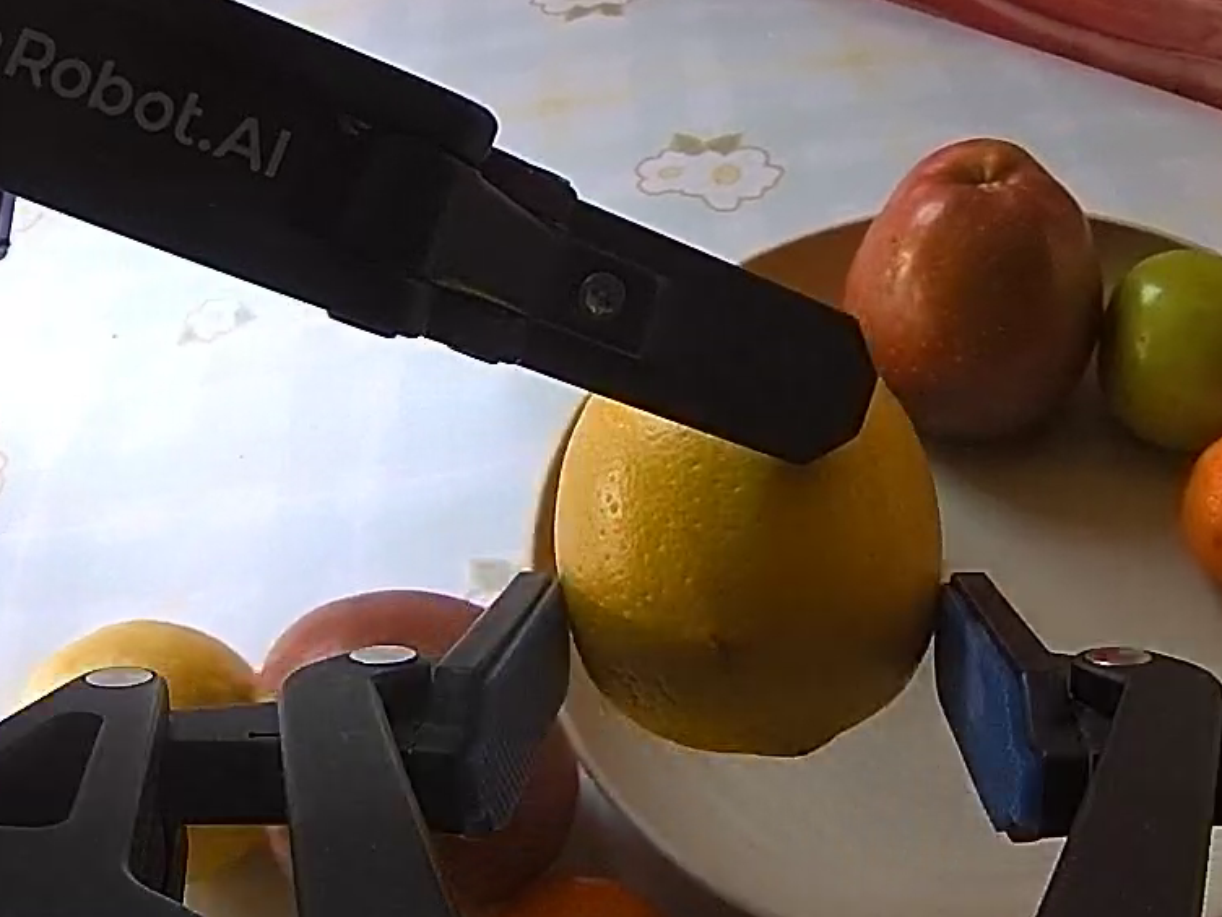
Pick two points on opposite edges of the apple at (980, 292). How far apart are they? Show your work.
Real span ≈ 6.3 cm
Edge pixels: (900, 181), (1060, 404)
Apparent span = √((1060 − 900)² + (404 − 181)²) = 274 px
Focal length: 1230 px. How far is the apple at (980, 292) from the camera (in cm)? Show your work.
Depth = focal length × real span / apparent span = 1230 × 6.3 / 274 = 28.3 cm
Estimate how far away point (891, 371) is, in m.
0.280
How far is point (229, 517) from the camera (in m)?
0.305
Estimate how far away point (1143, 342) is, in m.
0.264
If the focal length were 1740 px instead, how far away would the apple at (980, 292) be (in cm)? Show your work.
Depth = focal length × real span / apparent span = 1740 × 6.3 / 274 = 40.0 cm
